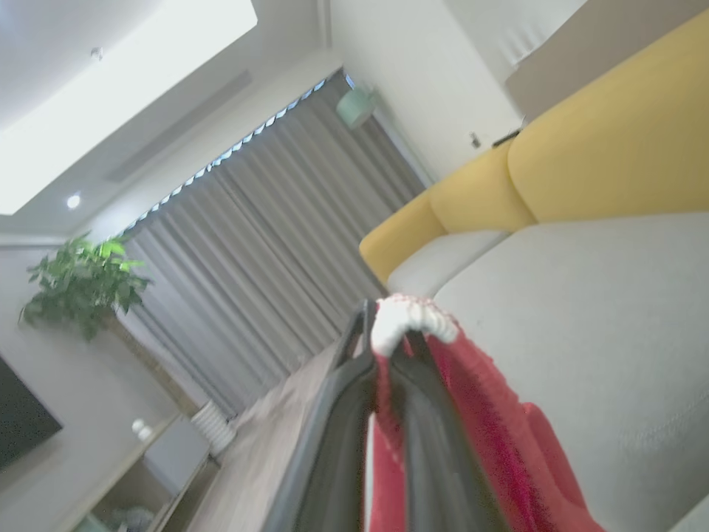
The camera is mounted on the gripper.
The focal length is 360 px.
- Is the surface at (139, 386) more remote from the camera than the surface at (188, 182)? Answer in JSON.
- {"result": false}
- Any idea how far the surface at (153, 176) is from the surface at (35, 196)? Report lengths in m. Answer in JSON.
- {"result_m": 0.92}
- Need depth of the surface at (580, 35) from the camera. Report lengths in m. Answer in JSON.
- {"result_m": 1.15}
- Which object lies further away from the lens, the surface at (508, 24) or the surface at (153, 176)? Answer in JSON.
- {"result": "surface at (153, 176)"}
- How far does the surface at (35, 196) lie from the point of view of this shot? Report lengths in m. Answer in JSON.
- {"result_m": 2.85}
